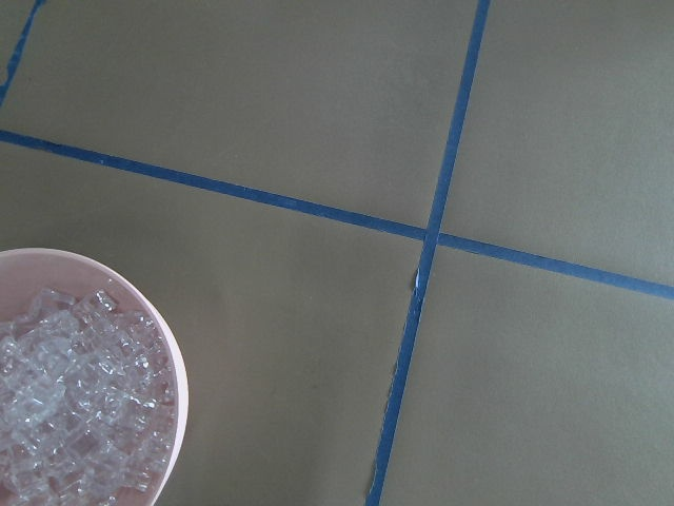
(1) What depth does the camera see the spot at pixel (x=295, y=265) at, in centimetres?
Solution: Around 39.9 cm.
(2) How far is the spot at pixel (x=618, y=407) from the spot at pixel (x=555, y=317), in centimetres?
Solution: Roughly 8.0 cm in a straight line.
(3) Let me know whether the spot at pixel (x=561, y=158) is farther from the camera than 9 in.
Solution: Yep.
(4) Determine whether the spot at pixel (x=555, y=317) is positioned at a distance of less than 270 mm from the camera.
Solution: Nope.
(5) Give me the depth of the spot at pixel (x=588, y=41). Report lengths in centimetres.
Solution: 43.3 cm or so.
